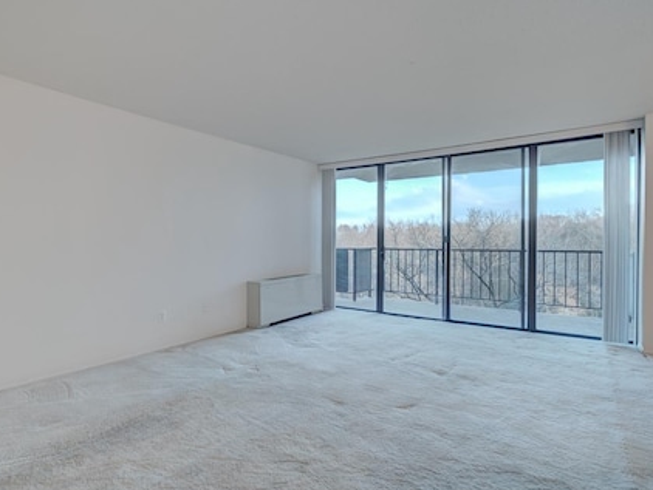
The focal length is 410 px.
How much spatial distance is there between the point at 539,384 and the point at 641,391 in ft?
2.22

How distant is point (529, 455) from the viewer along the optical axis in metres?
2.42

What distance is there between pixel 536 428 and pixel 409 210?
4178 mm

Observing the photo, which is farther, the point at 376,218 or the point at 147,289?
the point at 376,218

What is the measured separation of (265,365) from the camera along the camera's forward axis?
3.74 meters

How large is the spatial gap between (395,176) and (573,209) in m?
2.36

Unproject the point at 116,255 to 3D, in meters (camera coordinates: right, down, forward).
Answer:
(-1.99, 0.10, 3.62)

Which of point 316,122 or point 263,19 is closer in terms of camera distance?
point 263,19

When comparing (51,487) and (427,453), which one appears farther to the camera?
(427,453)

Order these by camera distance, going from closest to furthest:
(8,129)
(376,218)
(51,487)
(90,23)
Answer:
(51,487), (90,23), (8,129), (376,218)

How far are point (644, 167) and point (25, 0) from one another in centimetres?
552

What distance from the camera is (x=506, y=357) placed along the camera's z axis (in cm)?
434

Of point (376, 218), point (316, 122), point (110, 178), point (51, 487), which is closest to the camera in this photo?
point (51, 487)

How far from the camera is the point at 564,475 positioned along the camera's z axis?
7.38ft

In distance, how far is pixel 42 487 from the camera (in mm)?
1741

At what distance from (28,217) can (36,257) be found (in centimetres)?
33

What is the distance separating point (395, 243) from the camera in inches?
273

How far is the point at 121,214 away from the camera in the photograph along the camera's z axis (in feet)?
12.0

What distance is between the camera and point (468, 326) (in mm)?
5755

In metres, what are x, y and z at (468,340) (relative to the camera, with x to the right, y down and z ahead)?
(1.53, 1.08, 4.98)

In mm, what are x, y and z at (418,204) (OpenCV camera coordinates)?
(1307, -605, 6474)

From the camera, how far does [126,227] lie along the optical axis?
371 centimetres

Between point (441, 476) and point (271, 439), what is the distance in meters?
0.90
